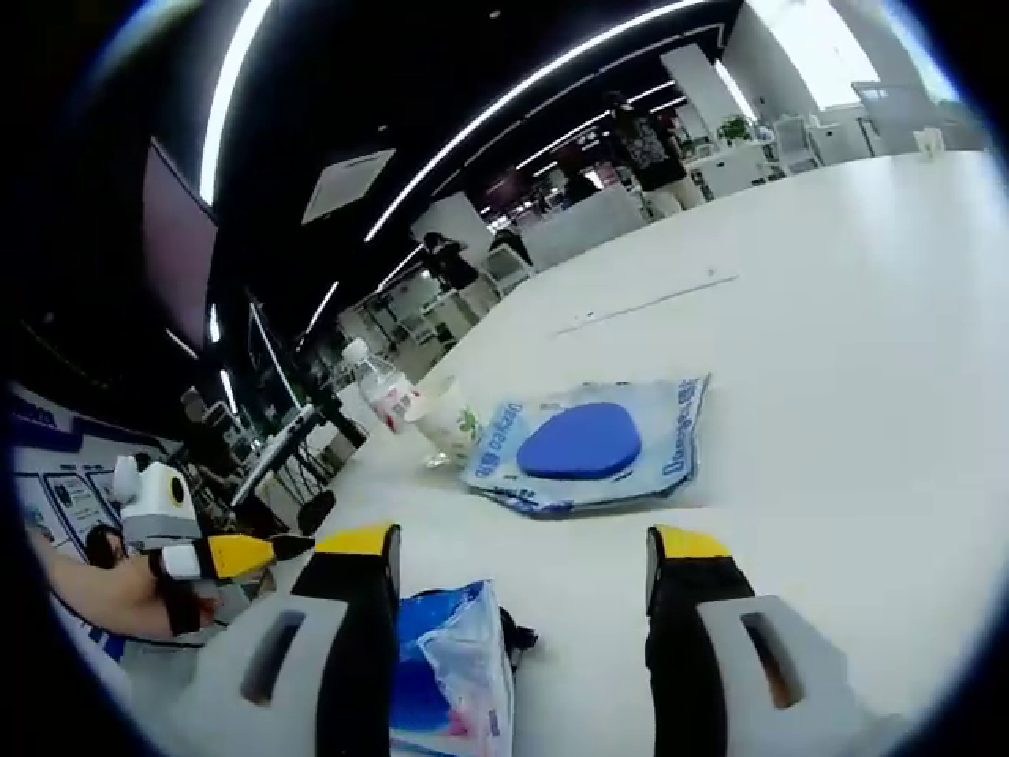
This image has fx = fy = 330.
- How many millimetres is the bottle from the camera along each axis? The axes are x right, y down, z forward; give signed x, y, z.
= -145, 10, 353
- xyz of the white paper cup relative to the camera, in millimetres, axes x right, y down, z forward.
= -77, 28, 311
